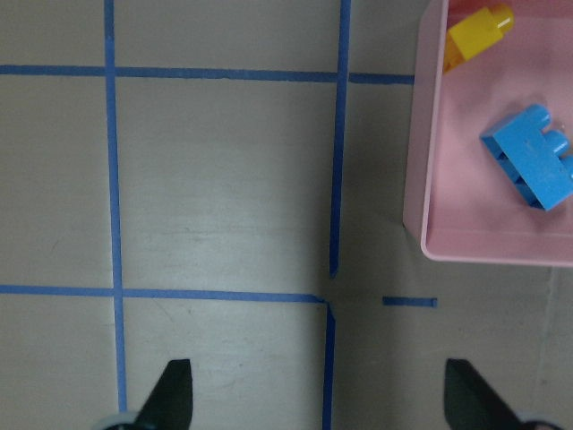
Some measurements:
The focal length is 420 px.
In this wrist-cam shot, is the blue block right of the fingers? yes
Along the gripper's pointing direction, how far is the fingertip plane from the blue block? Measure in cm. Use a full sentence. The fingertips would draw level with the blue block after a forward move of 24.9 centimeters.
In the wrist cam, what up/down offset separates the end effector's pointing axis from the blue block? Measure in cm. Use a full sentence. In the end effector frame, the vertical misalignment between the approach axis and the blue block is 9.1 centimeters up.
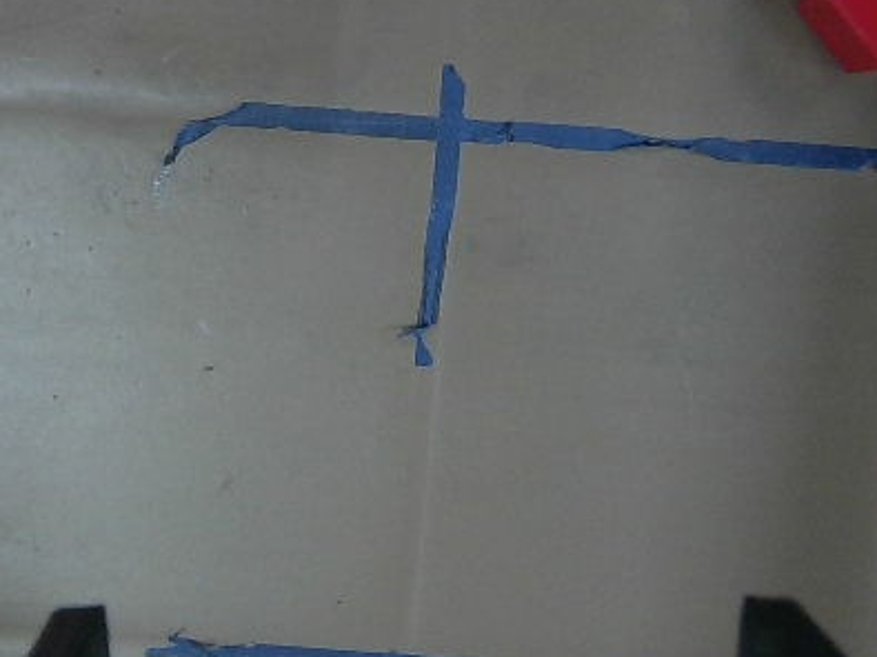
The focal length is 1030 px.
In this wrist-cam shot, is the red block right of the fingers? yes
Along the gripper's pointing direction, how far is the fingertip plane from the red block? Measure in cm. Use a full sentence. The fingertips would draw level with the red block after a forward move of 25.1 centimeters.
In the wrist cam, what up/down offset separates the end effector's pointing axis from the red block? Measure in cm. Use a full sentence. In the end effector frame, the vertical misalignment between the approach axis and the red block is 12.5 centimeters up.
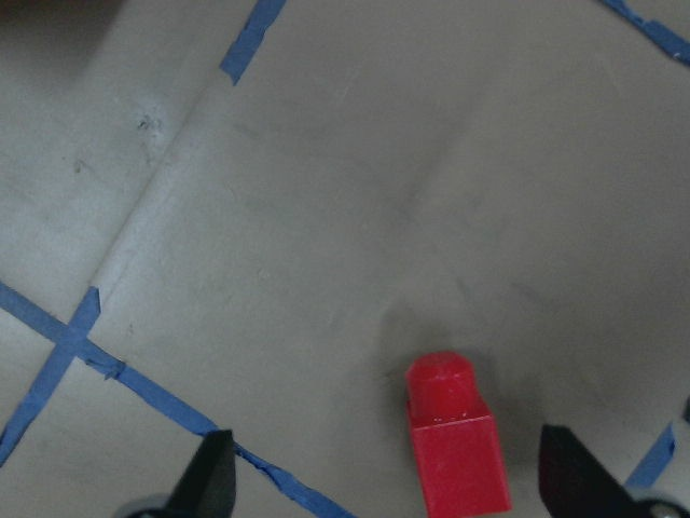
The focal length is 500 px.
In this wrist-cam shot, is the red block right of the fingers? yes
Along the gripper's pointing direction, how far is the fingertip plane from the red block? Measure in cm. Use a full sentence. The fingertips would draw level with the red block after a forward move of 2.1 centimeters.
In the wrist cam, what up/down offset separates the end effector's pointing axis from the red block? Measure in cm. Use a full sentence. In the end effector frame, the vertical misalignment between the approach axis and the red block is 2.1 centimeters down.
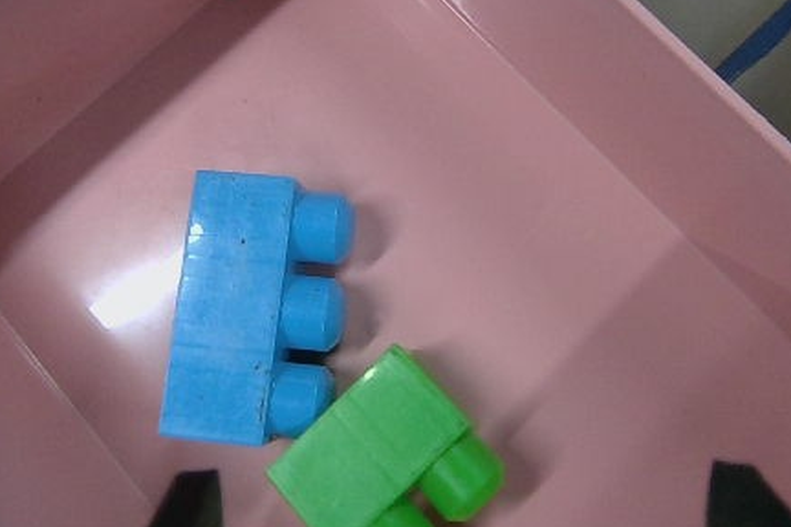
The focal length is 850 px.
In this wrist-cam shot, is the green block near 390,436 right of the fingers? no
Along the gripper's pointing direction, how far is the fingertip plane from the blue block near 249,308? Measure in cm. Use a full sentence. The fingertips would draw level with the blue block near 249,308 after a forward move of 14.4 centimeters.
